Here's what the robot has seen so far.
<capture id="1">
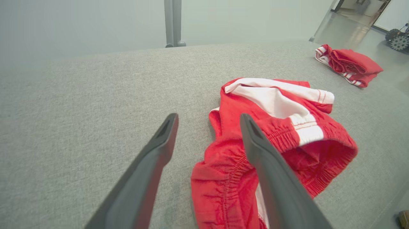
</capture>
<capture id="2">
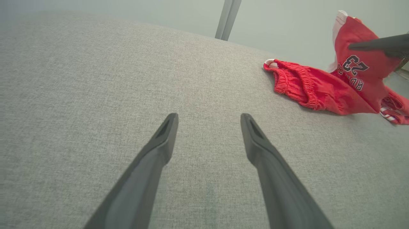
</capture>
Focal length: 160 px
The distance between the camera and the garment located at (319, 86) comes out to 0.264 meters.
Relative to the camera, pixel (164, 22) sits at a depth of 0.679 meters.
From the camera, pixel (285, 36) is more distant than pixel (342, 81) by 0.502 meters.
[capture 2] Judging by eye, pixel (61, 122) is 0.152 meters from the camera.
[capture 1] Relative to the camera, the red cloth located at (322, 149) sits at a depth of 0.169 meters.
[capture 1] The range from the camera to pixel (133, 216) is 0.054 meters.
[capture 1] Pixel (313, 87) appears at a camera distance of 0.326 meters.
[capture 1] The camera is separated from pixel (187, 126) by 0.217 meters.
